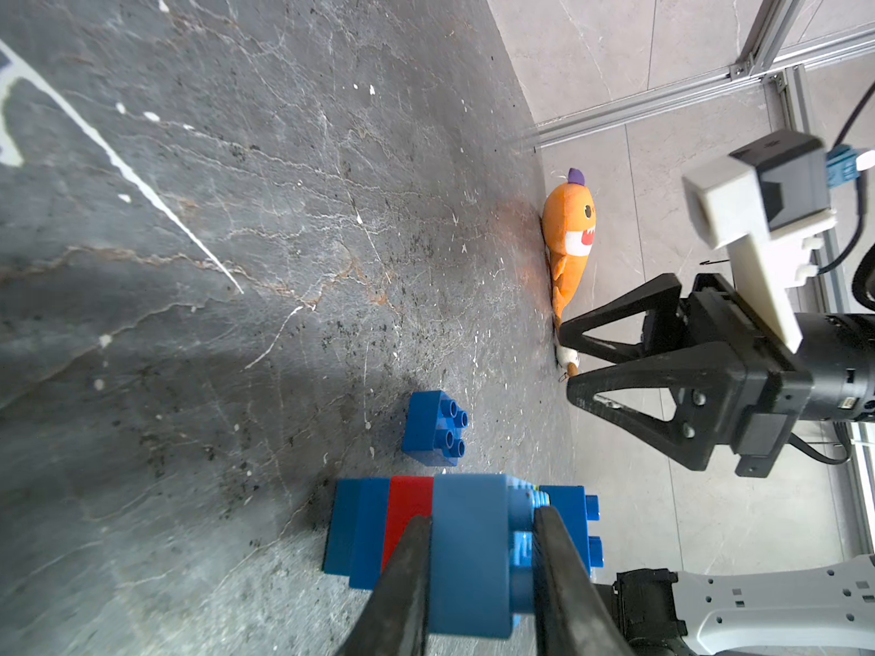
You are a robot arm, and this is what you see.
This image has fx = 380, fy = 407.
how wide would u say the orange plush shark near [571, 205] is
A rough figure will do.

0.08 m

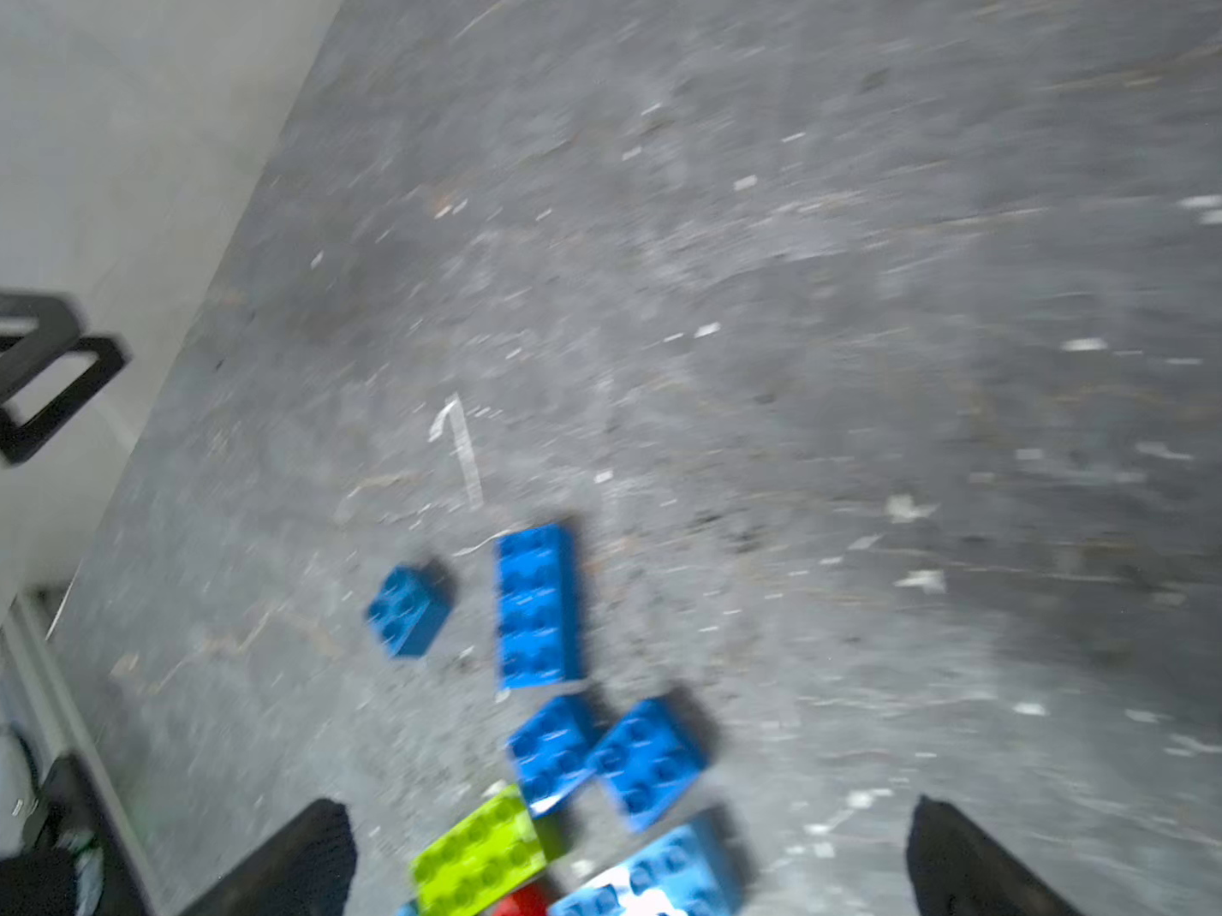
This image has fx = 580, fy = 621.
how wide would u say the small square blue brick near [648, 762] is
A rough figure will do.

0.03 m

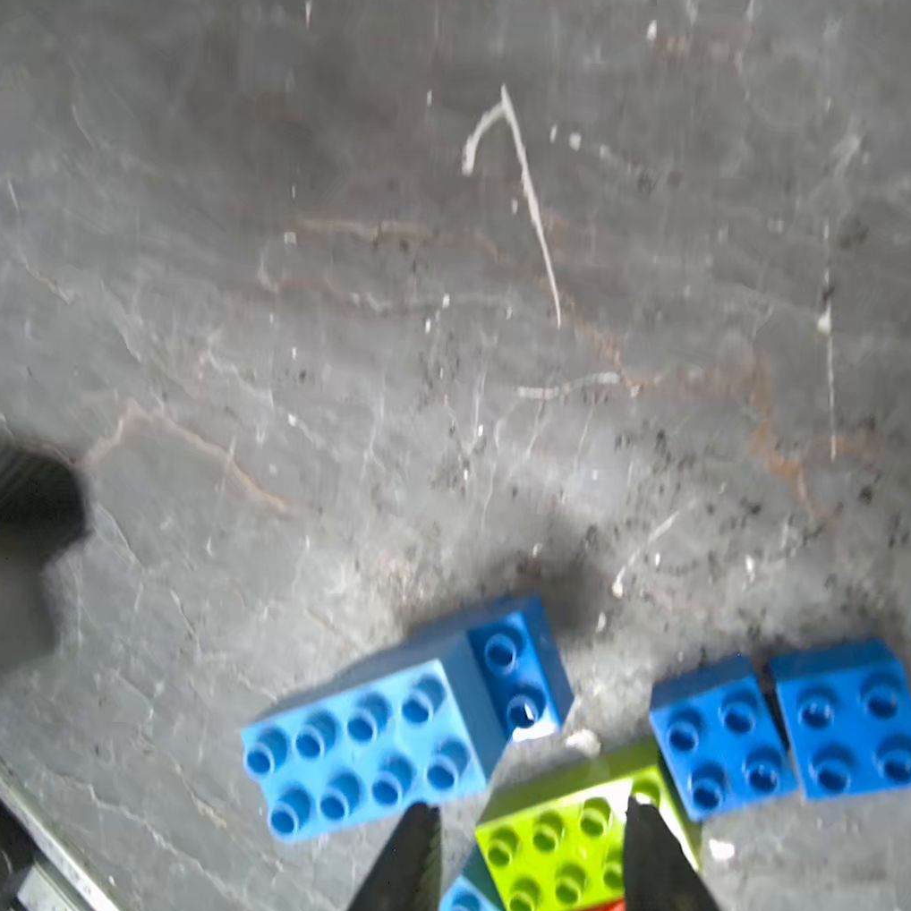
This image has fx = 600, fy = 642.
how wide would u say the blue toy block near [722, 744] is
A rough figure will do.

0.03 m

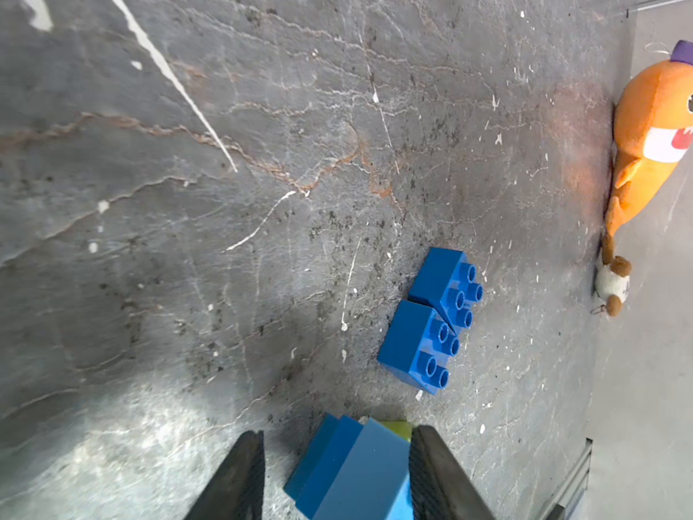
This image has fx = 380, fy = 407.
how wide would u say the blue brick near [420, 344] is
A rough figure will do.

0.03 m

